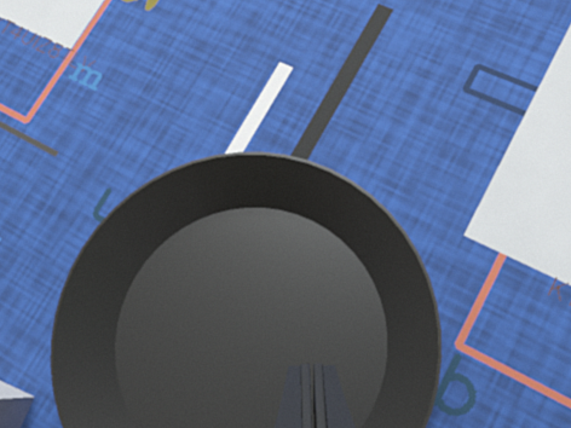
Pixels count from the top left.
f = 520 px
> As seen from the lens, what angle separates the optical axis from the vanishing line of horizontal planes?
71 deg
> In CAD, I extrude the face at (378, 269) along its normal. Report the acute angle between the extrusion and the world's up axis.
49 deg
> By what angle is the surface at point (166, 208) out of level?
49 deg
